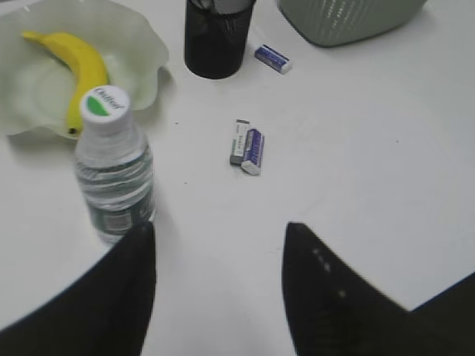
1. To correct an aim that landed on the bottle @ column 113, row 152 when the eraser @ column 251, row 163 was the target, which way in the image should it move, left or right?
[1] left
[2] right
[2] right
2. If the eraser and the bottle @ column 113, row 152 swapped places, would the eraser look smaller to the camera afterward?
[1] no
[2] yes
[1] no
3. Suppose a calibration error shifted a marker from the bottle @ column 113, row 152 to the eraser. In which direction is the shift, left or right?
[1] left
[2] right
[2] right
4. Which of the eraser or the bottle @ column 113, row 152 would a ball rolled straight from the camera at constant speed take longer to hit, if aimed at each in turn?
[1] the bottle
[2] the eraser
[2] the eraser
